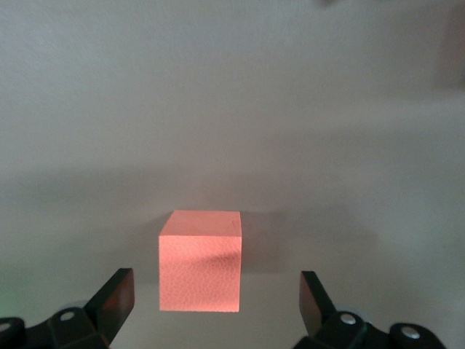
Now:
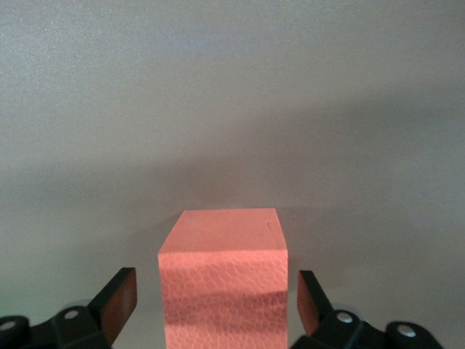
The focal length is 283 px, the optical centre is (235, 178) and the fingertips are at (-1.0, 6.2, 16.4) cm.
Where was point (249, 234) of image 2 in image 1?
[219, 227]
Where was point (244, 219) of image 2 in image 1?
[217, 218]
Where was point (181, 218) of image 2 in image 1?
[173, 215]
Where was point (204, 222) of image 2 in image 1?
[187, 219]
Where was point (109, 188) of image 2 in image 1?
[106, 191]
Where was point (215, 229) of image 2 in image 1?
[195, 223]
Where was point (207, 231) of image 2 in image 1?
[189, 225]
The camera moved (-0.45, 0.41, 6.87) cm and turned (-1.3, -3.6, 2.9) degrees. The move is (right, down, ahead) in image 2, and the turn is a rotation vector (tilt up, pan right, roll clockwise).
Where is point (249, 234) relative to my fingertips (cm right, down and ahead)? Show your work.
In image 1: (219, 227)
Lens distortion: small
Without the rotation = (219, 227) rotated by (1.3, 3.6, -2.9) degrees = (239, 221)
Parallax in y = 221 - 234 = -13 px
Pixels from centre = 221 - 178 = 43 px
Depth = (focal length * move down - pixels from centre * move ahead) / parallax = (283 * 0.41 - 43 * 6.87) / (-13) = (116.03 - 295.41) / (-13) = -179.38 / (-13) = 13.8 cm
Right of the camera = (x - centre x) * depth / focal length = (249 - 235) * 13.8 / 283 = 0.7 cm
Down from the camera = (y - centre y) * depth / focal length = (234 - 178) * 13.8 / 283 = 2.7 cm
From the fingertips = (right, down, depth) - fingertips = (0.7, 2.7, 13.8) - (-1.0, 6.2, 16.4) = (1.7, -3.5, -2.6) cm
Between the fingers? no
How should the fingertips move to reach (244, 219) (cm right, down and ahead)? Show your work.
In image 1: (217, 218)
Lens distortion: small
Without the rotation = (217, 218) rotated by (1.3, 3.6, -2.9) degrees = (237, 212)
Parallax in x = 237 - 244 = -7 px, too small to triangulate
Depth: about 16.6 cm
Right of the camera = (x - centre x) * depth / focal length = (244 - 235) * 16.6 / 283 = 0.5 cm
Down from the camera = (y - centre y) * depth / focal length = (219 - 178) * 16.6 / 283 = 2.4 cm
From the fingertips = (right, down, depth) - fingertips = (0.5, 2.4, 16.6) - (-1.0, 6.2, 16.4) = (1.5, -3.8, 0.2) cm
Between the fingers? no
